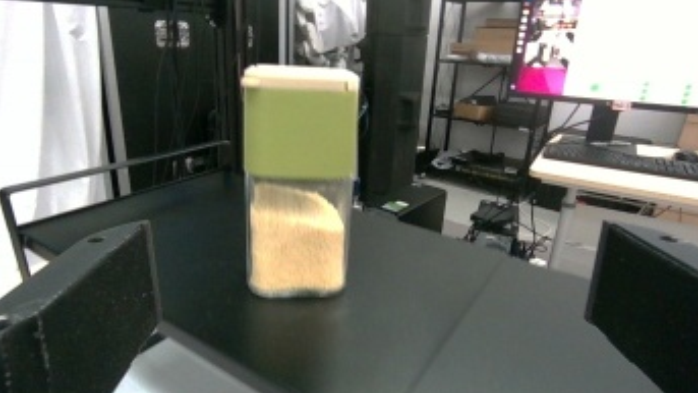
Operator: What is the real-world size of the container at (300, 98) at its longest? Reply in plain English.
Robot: It's about 127 mm long.
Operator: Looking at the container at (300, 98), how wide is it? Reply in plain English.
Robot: Around 56 mm across.
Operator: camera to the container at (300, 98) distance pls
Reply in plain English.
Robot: It's about 217 mm away.
